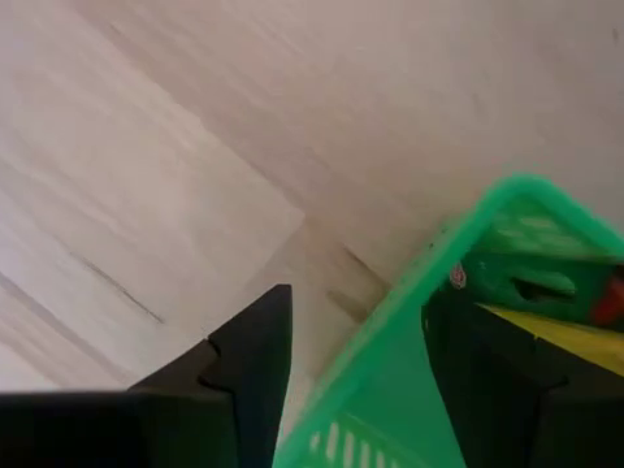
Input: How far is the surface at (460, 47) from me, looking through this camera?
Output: Depth: 5.3 in.
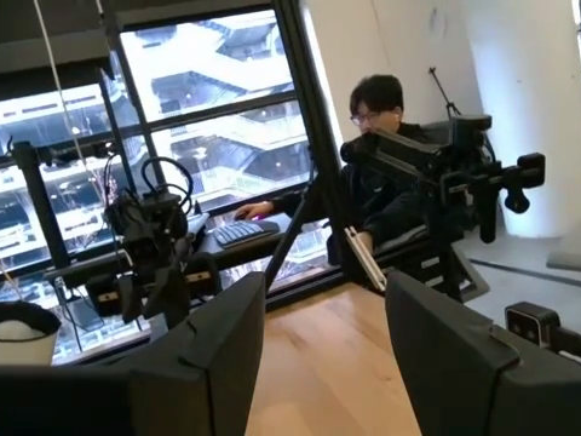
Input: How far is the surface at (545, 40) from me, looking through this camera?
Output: Depth: 105.7 in.
